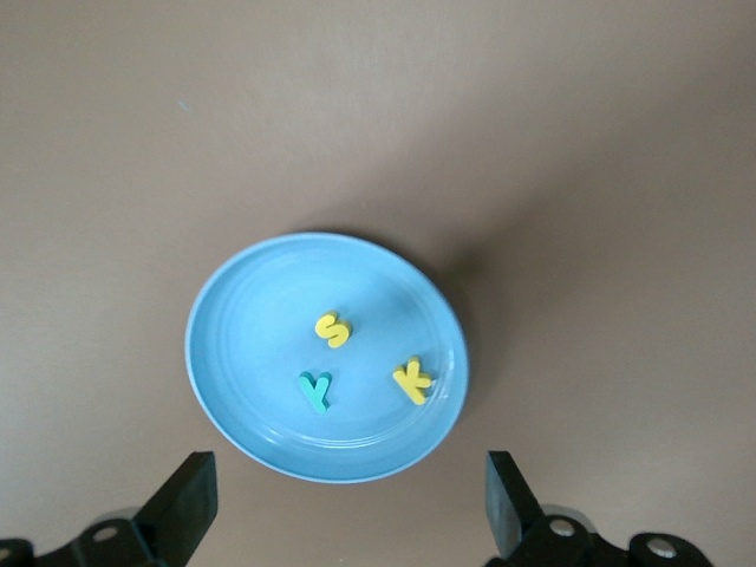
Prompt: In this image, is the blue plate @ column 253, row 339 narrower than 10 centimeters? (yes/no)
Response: no

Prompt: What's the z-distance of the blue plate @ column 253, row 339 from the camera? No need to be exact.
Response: The camera is 0.33 meters from the blue plate @ column 253, row 339.

